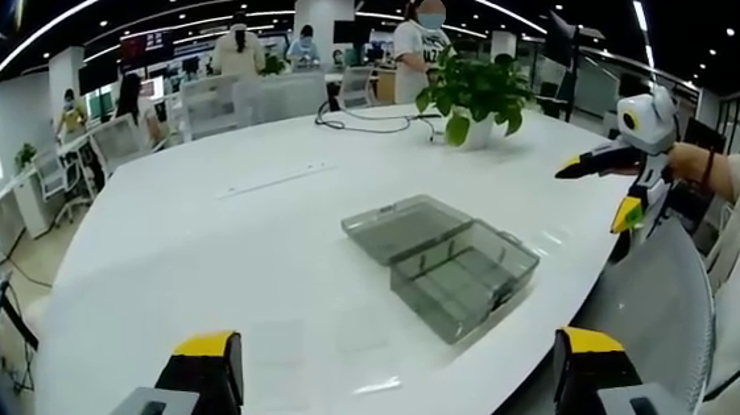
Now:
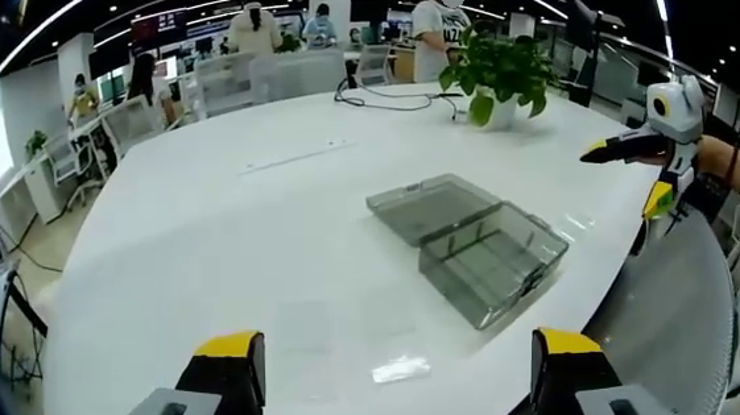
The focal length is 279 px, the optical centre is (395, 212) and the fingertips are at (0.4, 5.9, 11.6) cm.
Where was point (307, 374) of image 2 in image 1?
[283, 386]
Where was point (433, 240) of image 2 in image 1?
[403, 259]
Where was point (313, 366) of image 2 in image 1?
[289, 379]
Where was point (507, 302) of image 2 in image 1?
[477, 317]
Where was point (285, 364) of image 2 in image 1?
[264, 377]
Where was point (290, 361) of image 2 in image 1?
[268, 374]
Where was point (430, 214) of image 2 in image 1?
[402, 234]
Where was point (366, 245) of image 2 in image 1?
[340, 266]
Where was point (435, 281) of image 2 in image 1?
[407, 298]
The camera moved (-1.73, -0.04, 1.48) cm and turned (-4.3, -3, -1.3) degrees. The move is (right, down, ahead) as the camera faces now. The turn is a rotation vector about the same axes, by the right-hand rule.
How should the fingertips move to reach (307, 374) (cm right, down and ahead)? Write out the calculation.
In image 1: (283, 386)
Lens distortion: too large to triangulate
Estimated depth: about 21.2 cm
Right of the camera: about -8.0 cm
Down from the camera: about 14.7 cm
From the fingertips = (right, down, depth) - fingertips = (-8.0, 14.7, 21.2) - (0.4, 5.9, 11.6) = (-8.4, 8.8, 9.6) cm
Would closing now pinch that exact spot? no
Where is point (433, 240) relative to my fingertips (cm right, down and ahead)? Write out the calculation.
In image 1: (403, 259)
Lens distortion: small
Corrected for the turn = (403, 259) rotated by (4.3, 3, 1.3) degrees = (417, 238)
Disparity in x = 417 - 433 = -16 px
Pixels from centre = 417 - 395 = 22 px
Depth = (focal length * move right - pixels from centre * move ahead) / disparity = (279 * (-1.73) - 22 * 1.48) / (-16) = (-482.67 - 32.56) / (-16) = -515.23 / (-16) = 32.2 cm
Right of the camera = (x - centre x) * depth / focal length = (433 - 395) * 32.2 / 279 = 4.4 cm
Down from the camera = (y - centre y) * depth / focal length = (240 - 212) * 32.2 / 279 = 3.2 cm
From the fingertips = (right, down, depth) - fingertips = (4.4, 3.2, 32.2) - (0.4, 5.9, 11.6) = (4.0, -2.7, 20.6) cm
Would closing now pinch that exact spot? no
